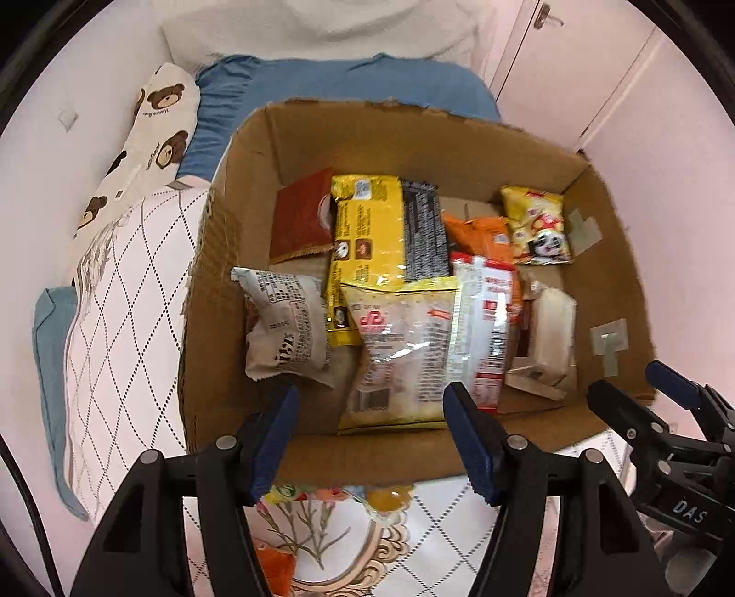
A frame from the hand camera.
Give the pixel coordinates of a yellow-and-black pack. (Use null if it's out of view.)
381,234

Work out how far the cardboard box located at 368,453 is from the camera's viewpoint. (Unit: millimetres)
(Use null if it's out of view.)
approx. 155 mm

